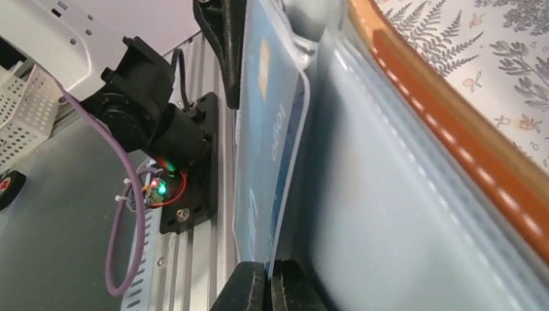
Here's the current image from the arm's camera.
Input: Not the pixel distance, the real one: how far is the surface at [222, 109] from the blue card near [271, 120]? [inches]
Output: approximately 17.5 inches
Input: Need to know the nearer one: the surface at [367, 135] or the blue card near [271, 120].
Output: the surface at [367, 135]
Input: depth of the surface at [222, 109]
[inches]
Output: approximately 20.8 inches
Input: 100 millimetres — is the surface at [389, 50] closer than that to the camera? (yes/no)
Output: yes
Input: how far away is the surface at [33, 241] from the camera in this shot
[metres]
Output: approximately 0.605 metres
